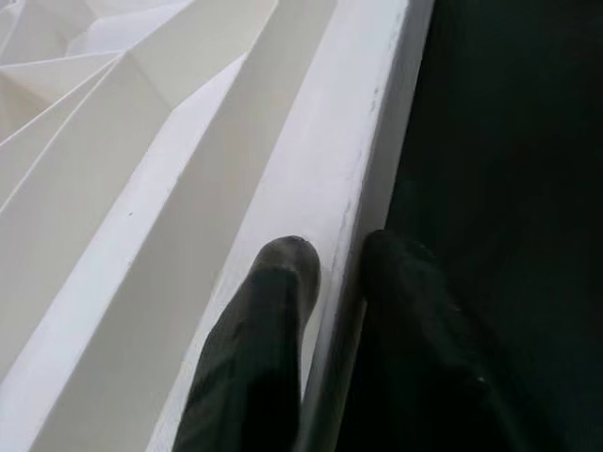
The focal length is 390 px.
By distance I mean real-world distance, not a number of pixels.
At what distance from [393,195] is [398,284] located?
67mm

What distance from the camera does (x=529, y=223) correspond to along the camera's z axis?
0.115 m

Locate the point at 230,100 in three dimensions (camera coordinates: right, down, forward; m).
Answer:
(-0.027, -0.046, 0.142)

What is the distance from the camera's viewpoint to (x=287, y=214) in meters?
0.133

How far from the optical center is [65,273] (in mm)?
156

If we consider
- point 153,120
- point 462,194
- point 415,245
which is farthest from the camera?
point 153,120

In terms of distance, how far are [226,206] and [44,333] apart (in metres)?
0.087

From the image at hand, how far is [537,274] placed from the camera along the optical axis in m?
0.107

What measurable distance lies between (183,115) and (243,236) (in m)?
0.092

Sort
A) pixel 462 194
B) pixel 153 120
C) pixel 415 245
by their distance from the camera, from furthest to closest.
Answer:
pixel 153 120 → pixel 462 194 → pixel 415 245

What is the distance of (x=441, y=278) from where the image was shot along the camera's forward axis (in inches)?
2.75

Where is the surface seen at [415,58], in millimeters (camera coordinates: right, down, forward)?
(46, -68, 157)

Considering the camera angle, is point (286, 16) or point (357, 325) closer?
point (357, 325)

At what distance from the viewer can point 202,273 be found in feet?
0.407

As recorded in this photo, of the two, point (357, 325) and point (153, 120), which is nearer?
point (357, 325)

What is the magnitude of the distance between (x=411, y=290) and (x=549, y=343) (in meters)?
0.054

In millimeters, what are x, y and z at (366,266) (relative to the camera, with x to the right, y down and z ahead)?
(14, 10, 89)

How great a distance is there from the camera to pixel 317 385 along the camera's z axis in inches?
3.27

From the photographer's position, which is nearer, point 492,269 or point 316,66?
point 492,269

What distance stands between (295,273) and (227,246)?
0.063m

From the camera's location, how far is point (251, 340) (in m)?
0.062

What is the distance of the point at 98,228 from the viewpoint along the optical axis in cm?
16.8

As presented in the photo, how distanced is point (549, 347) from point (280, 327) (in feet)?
0.245
